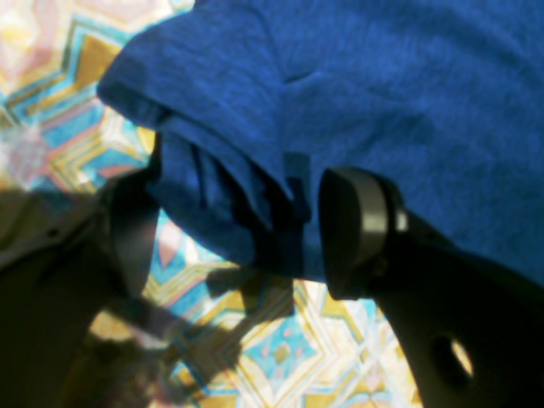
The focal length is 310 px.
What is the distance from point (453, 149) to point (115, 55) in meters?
0.15

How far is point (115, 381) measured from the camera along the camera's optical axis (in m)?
0.11

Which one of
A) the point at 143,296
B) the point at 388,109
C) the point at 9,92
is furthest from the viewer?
the point at 388,109

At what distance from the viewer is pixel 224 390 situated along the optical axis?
0.13 metres

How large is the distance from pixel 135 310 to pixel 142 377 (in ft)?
0.09

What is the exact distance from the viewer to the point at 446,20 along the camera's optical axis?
0.531ft

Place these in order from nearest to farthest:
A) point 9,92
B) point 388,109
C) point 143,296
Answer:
point 9,92
point 143,296
point 388,109

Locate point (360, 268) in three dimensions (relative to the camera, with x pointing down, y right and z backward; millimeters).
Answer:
(18, 24, -85)

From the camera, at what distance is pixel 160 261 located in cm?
11.3

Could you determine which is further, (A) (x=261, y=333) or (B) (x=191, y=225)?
(A) (x=261, y=333)

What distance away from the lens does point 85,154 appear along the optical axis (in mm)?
99

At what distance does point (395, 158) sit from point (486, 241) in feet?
0.23

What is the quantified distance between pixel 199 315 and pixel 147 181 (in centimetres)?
5.8

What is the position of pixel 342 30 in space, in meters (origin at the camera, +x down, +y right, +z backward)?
(-0.074, 0.030, -0.134)

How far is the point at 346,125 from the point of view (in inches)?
5.13

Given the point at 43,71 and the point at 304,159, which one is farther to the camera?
the point at 304,159

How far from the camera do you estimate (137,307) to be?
0.363 feet

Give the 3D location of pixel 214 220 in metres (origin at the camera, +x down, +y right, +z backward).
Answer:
(0.006, -0.020, -0.105)

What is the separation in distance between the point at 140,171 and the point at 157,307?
52 mm

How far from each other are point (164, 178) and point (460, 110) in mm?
145

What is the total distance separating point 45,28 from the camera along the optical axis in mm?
92

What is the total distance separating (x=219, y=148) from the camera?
0.10 meters
